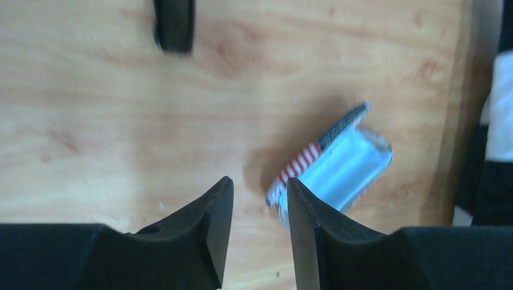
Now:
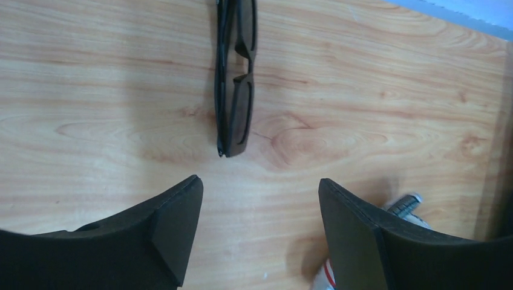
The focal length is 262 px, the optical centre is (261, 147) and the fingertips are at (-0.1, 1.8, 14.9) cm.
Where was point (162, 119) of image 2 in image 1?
[104, 19]
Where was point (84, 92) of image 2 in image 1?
out of view
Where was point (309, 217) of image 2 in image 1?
[263, 131]
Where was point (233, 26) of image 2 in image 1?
out of view
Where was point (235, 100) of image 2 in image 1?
out of view
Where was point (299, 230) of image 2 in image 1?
[254, 143]
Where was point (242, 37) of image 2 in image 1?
out of view
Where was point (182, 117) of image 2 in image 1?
[124, 18]
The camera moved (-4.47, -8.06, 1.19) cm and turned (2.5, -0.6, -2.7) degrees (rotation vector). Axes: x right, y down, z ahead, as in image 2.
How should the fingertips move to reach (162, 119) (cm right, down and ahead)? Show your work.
Same point in image 1: (104, 19)
Lens distortion: small
Without the rotation = (104, 19) rotated by (-2.5, 0.6, 2.7) degrees = (117, 27)
Parallax in y = 27 - 119 = -92 px
Pixels from centre = 27 - 147 = -120 px
Depth = (focal length × move down - pixels from centre × move ahead) / parallax = (262 × (-8.06) - (-120) × 1.19) / (-92) = (-2111.72 - (-142.8)) / (-92) = -1968.92 / (-92) = 21.4 cm
Right of the camera = (x - centre x) × depth / focal length = (162 - 261) × 21.4 / 262 = -8.1 cm
Down from the camera = (y - centre y) × depth / focal length = (119 - 147) × 21.4 / 262 = -2.3 cm
Offset = (right, down, depth) - fingertips = (-8.1, -2.3, 21.4) - (-0.1, 1.8, 14.9) = (-8.0, -4.1, 6.5) cm
Is that point where the fingertips would close? no
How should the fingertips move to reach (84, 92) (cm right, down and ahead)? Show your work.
Same point in image 1: out of view, so can't triangulate
Estimated depth ≈ 18.3 cm
Right of the camera = (x - centre x) × depth / focal length = (84 - 261) × 18.3 / 262 = -12.4 cm
Down from the camera = (y - centre y) × depth / focal length = (92 - 147) × 18.3 / 262 = -3.8 cm
Offset = (right, down, depth) - fingertips = (-12.4, -3.8, 18.3) - (-0.1, 1.8, 14.9) = (-12.3, -5.6, 3.4) cm
Is that point where the fingertips would close? no
